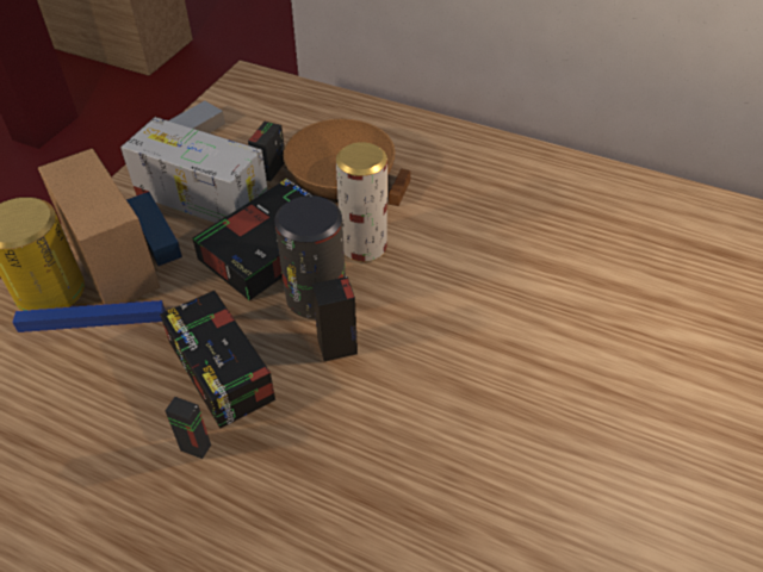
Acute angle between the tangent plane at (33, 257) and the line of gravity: 0 deg
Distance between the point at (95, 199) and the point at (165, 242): 9.7 cm
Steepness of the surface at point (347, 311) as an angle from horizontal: 90 deg
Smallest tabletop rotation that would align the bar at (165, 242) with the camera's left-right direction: 60 deg
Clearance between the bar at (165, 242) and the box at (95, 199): 1.0 cm
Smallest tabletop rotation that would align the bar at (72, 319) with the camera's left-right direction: 6 deg
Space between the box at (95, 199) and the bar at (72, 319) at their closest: 0.5 cm
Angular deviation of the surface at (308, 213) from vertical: 90 deg
